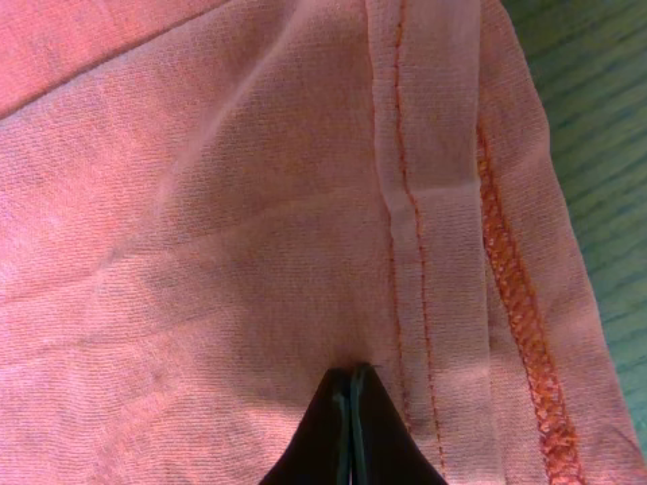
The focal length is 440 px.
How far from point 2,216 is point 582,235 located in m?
0.127

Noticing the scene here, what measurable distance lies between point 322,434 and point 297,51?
0.068 metres

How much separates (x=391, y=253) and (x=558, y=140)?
0.128 ft

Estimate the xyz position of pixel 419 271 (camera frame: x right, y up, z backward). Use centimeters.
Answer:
(2.0, -0.6, -8.9)

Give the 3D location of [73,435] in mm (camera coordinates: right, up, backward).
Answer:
(-64, -50, -115)

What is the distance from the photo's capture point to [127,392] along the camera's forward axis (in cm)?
10.8

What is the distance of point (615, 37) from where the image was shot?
0.076m

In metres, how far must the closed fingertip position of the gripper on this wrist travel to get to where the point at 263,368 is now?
0.020

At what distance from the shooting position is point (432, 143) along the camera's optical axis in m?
0.083

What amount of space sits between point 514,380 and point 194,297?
0.072 meters

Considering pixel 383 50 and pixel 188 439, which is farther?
pixel 188 439

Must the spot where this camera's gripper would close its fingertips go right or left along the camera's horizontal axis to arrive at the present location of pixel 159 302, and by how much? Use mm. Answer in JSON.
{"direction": "left", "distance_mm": 42}

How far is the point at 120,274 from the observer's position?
0.332ft

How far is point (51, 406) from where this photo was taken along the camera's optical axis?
0.375ft

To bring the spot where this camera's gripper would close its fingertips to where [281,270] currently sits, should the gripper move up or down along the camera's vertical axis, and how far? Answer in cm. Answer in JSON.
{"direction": "up", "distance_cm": 2.8}

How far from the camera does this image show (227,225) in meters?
0.094

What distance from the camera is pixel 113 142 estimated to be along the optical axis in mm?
95

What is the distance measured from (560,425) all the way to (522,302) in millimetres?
29

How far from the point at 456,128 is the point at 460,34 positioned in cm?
1.7

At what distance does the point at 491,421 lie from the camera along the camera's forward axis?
0.093 meters

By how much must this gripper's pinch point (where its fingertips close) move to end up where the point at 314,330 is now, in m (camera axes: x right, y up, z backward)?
(-0.007, 0.015, -0.001)

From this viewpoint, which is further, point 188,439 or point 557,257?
point 188,439

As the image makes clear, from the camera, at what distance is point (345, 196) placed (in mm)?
90

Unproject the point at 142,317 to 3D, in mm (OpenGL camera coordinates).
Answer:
(-41, -17, -102)
